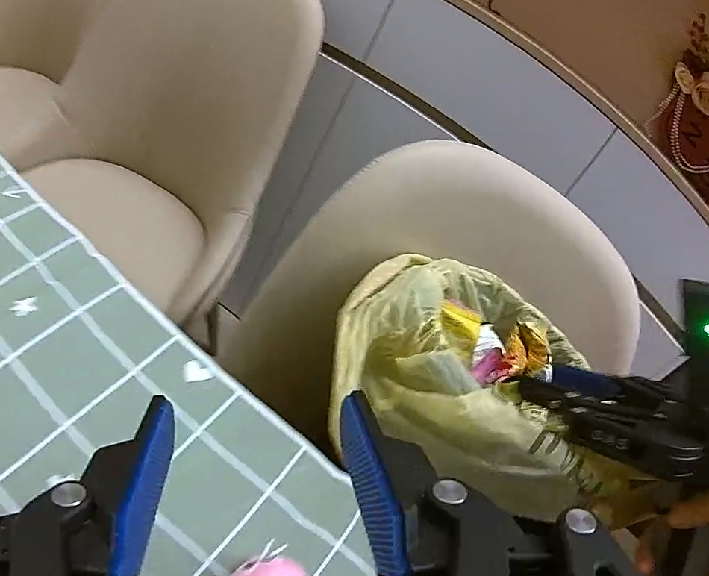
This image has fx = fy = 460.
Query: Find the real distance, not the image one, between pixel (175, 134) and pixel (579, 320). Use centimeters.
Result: Roughly 68.6 cm in a straight line.
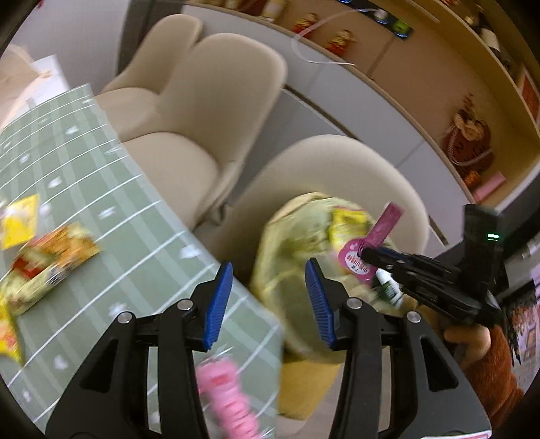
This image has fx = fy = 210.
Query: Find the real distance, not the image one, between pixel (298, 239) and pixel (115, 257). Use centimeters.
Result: Roughly 19.9 cm in a straight line.
